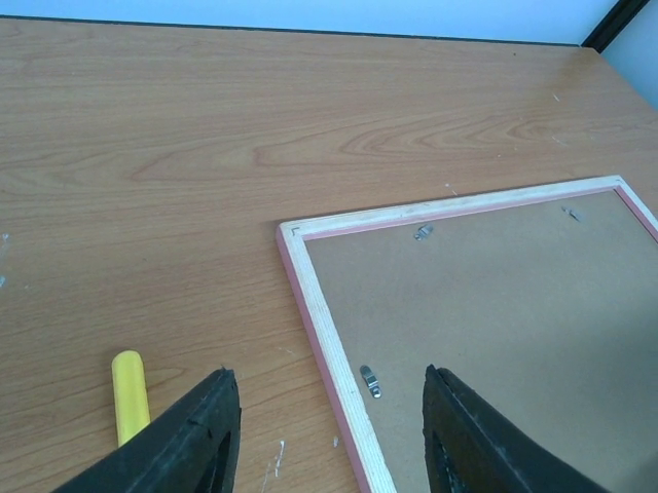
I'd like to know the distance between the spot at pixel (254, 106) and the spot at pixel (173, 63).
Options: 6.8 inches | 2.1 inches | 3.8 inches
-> 3.8 inches
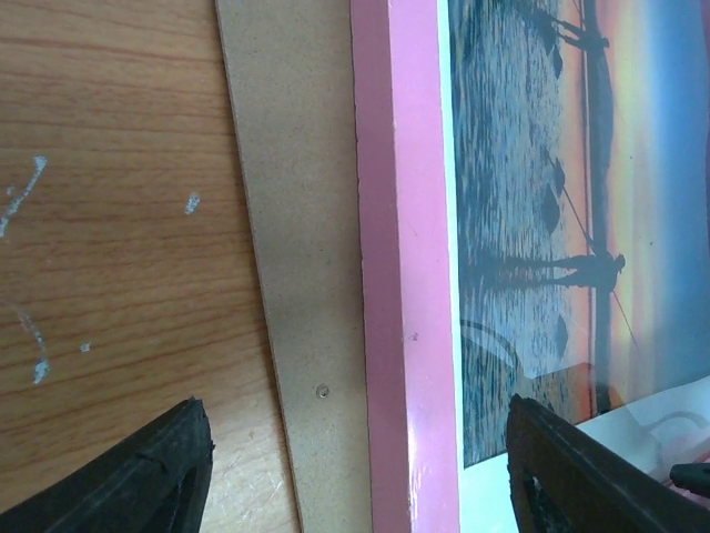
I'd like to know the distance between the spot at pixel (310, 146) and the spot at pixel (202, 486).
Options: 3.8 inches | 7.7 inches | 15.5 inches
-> 3.8 inches
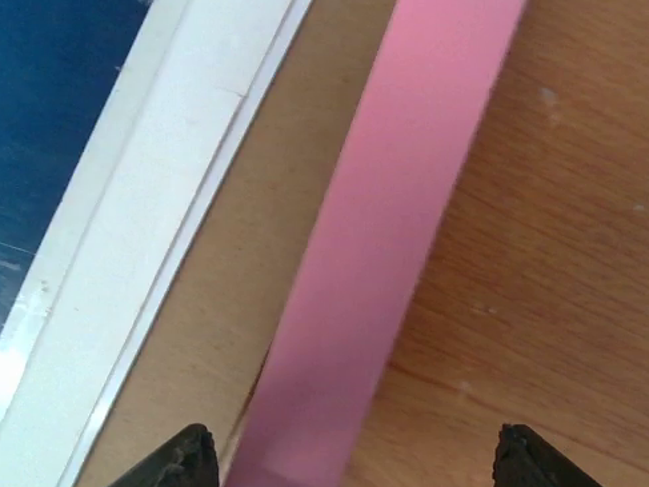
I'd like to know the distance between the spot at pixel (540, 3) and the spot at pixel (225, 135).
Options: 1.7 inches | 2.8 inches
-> 2.8 inches
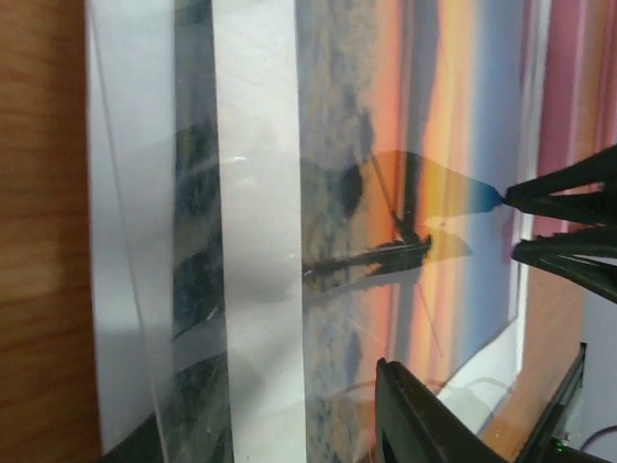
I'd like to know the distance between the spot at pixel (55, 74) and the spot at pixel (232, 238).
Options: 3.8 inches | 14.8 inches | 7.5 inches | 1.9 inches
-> 1.9 inches
